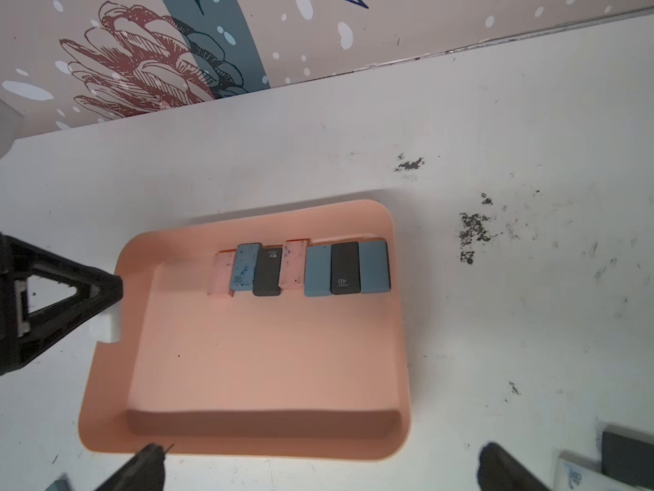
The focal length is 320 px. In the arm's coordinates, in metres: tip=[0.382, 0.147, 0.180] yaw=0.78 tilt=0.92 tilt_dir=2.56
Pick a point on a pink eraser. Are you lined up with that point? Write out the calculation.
Pink eraser: pixel (294, 248)
Going straight down, the gripper lands at: (376, 447)
Error right in the image ≈ -0.069 m
Error up in the image ≈ 0.161 m
Image right, in the arm's axes = (cos(yaw), sin(yaw)) = (cos(0.78), sin(0.78)) = (0.711, 0.703)
Image up, in the arm's axes = (-sin(yaw), cos(yaw)) = (-0.703, 0.711)
Move = error right × image right + error up × image up = -0.069 × (0.711, 0.703) + 0.161 × (-0.703, 0.711) = (-0.162, 0.066) m
Target = tip + move = (0.382, 0.147) + (-0.162, 0.066) = (0.220, 0.213) m
Distance to move = √((-0.162)² + 0.066²) = 0.175 m
Lined up (within 0.02 m)? 0.175 ≥ 0.02, so no
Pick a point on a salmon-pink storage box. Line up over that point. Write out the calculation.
Salmon-pink storage box: pixel (244, 373)
Going straight down, the gripper lands at: (376, 447)
Error right in the image ≈ -0.116 m
Error up in the image ≈ 0.055 m
Image right, in the arm's axes = (cos(yaw), sin(yaw)) = (cos(0.78), sin(0.78)) = (0.711, 0.703)
Image up, in the arm's axes = (-sin(yaw), cos(yaw)) = (-0.703, 0.711)
Move = error right × image right + error up × image up = -0.116 × (0.711, 0.703) + 0.055 × (-0.703, 0.711) = (-0.121, -0.042) m
Target = tip + move = (0.382, 0.147) + (-0.121, -0.042) = (0.261, 0.105) m
Distance to move = √((-0.121)² + (-0.042)²) = 0.128 m
Lined up to begin with (within 0.02 m)? 0.128 ≥ 0.02, so no
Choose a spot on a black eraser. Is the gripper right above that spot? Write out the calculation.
Black eraser: pixel (649, 466)
Going straight down, the gripper lands at: (376, 447)
Error right in the image ≈ 0.164 m
Error up in the image ≈ -0.008 m
Image right, in the arm's axes = (cos(yaw), sin(yaw)) = (cos(0.78), sin(0.78)) = (0.711, 0.703)
Image up, in the arm's axes = (-sin(yaw), cos(yaw)) = (-0.703, 0.711)
Move = error right × image right + error up × image up = 0.164 × (0.711, 0.703) + (-0.008) × (-0.703, 0.711) = (0.122, 0.110) m
Target = tip + move = (0.382, 0.147) + (0.122, 0.110) = (0.504, 0.257) m
Distance to move = √(0.122² + 0.110²) = 0.164 m
Lined up (within 0.02 m)? 0.164 ≥ 0.02, so no
